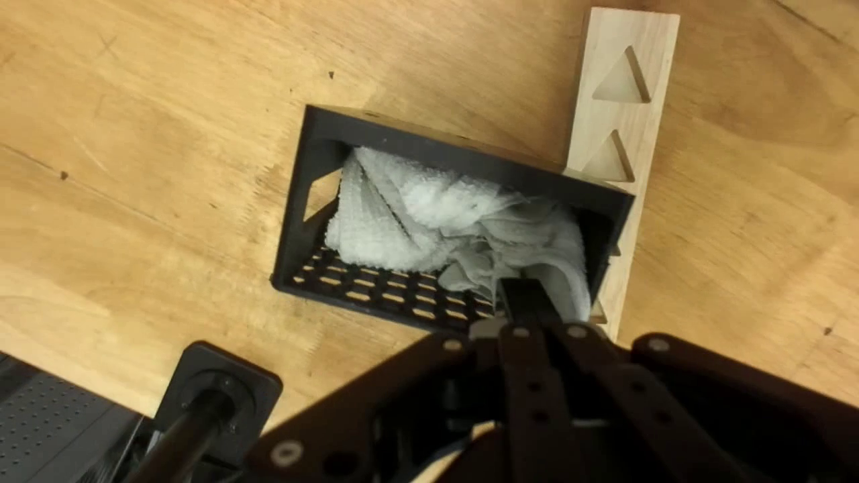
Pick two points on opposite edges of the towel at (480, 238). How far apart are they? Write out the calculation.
True size ≈ 12.2 cm
Edge pixels: (339, 200), (584, 266)
Apparent size = sqrt((584 - 339)^2 + (266 - 200)^2) = 254 px
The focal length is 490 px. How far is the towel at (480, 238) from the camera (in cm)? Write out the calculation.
Distance = focal length * true size / apparent size = 490 * 12.2 / 254 = 23.5 cm
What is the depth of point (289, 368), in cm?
36.3
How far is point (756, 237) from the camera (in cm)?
33.0
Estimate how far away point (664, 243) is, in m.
0.333
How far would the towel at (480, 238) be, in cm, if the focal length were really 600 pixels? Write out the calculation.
Distance = focal length * true size / apparent size = 600 * 12.2 / 254 = 28.8 cm
